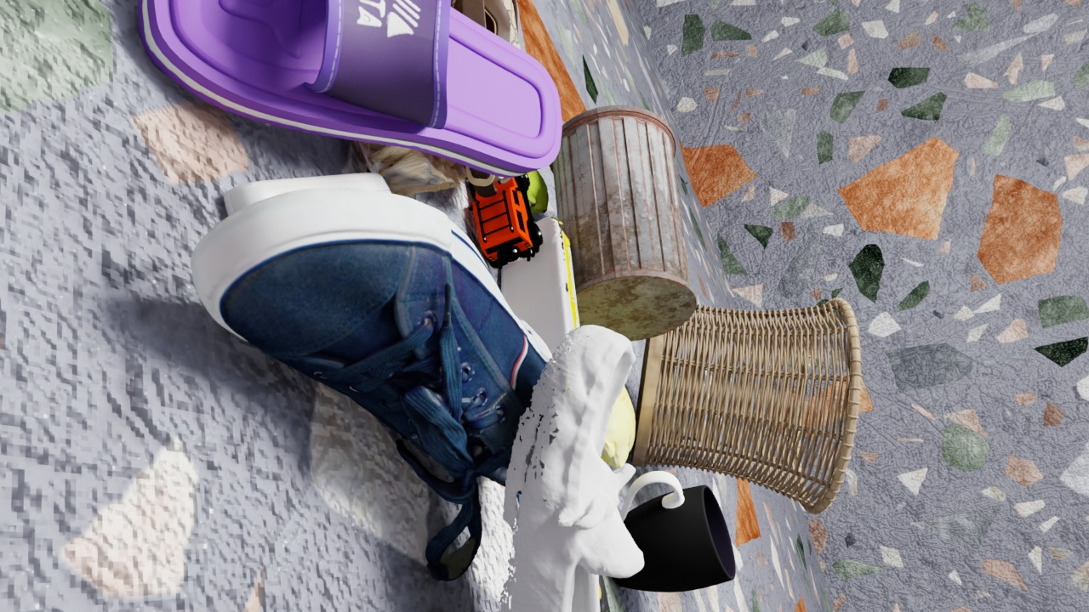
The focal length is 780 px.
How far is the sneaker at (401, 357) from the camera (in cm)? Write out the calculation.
Edges: (202, 238), (475, 555)
Real size parallel to the image plane ≈ 21.4 cm
Apparent size = √((475 - 202)² + (555 - 238)²) = 418 px
Depth = focal length · real size / apparent size = 780 · 21.4 / 418 = 39.9 cm
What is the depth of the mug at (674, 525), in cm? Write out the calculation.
Edges: (613, 578), (733, 578)
Real size parallel to the image plane ≈ 10.5 cm
Apparent size = 733 - 613 = 120 px
Depth = focal length · real size / apparent size = 780 · 10.5 / 120 = 68.2 cm
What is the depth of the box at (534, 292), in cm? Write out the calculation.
Edges: (538, 220), (554, 350)
Real size parallel to the image plane ≈ 10.7 cm
Apparent size = √((554 - 538)² + (350 - 220)²) = 131 px
Depth = focal length · real size / apparent size = 780 · 10.7 / 131 = 63.7 cm
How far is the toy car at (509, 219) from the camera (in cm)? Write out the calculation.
Edges: (478, 173), (500, 268)
Real size parallel to the image plane ≈ 8.4 cm
Apparent size = √((500 - 478)² + (268 - 173)²) = 98 px
Depth = focal length · real size / apparent size = 780 · 8.4 / 98 = 66.9 cm
